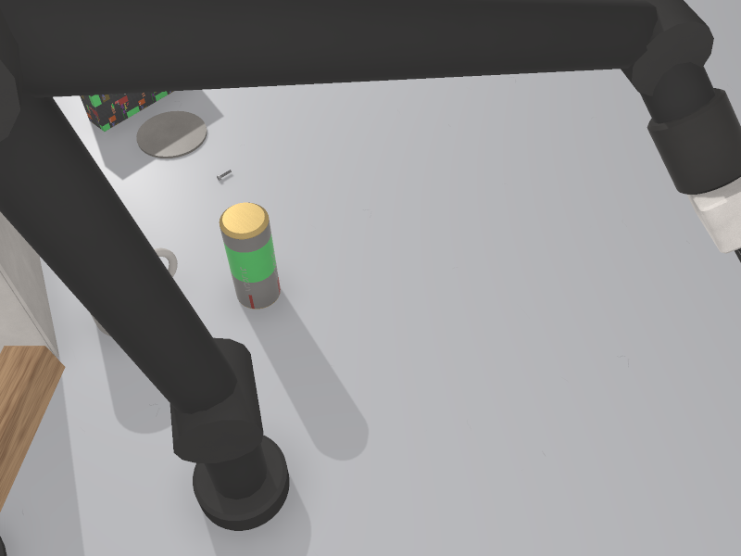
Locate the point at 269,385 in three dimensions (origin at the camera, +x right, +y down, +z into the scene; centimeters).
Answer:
(-11.2, 11.9, 78.7)

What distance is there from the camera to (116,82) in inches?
13.09

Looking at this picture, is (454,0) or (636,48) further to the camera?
(636,48)

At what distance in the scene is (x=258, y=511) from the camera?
66.6cm

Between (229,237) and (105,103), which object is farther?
(105,103)

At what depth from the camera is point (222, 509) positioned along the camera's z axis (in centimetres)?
66.5

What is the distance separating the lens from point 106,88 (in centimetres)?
33.5

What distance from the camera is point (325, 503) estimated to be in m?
0.704

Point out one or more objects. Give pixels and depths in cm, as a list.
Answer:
- can (250, 254): 76.8 cm

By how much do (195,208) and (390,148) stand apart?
289 mm

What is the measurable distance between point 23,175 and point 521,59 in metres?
0.323

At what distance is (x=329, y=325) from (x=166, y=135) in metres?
0.416

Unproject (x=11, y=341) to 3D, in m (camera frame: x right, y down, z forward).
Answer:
(-0.382, 0.068, 0.758)

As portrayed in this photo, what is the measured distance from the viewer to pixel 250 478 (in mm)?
650

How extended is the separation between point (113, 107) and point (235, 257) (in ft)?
1.364

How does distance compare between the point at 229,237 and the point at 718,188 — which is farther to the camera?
the point at 229,237

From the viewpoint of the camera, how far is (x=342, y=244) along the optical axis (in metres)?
0.915

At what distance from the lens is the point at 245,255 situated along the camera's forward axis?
76.9 cm
